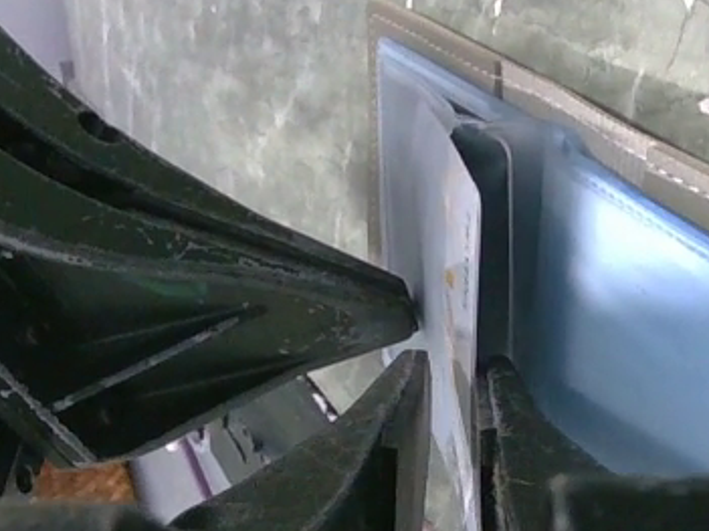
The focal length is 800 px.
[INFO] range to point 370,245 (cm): 23.4
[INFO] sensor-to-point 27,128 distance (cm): 16.4
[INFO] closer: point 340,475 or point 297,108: point 340,475
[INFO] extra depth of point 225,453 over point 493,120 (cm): 27.5
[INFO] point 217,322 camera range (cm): 18.3
